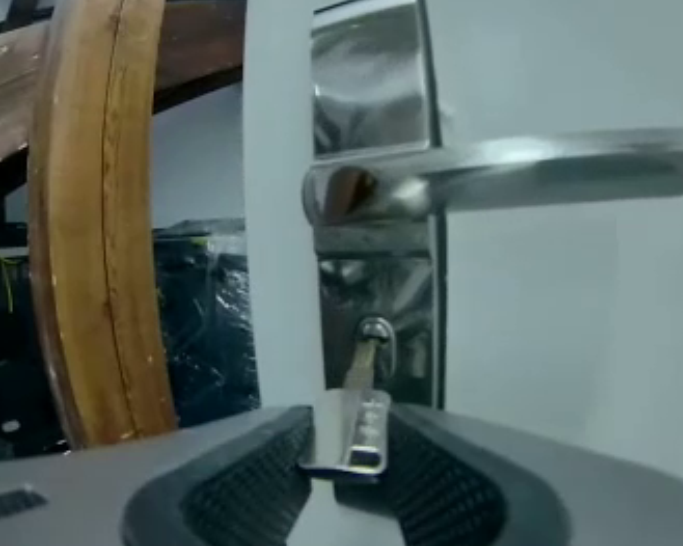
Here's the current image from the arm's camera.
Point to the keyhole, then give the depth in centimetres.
(374,333), 15.6 cm
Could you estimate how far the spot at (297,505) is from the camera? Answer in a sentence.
In camera coordinates, the spot at (297,505) has a depth of 9.6 cm.
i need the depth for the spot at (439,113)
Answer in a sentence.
Measured from the camera, the spot at (439,113) is 13.4 cm away.
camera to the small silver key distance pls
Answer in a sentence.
Along the camera's viewing axis, the small silver key is 10.4 cm out.
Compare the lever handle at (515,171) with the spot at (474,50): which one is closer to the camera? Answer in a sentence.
Comparing the lever handle at (515,171) and the spot at (474,50), the smaller distance from the camera belongs to the lever handle at (515,171).
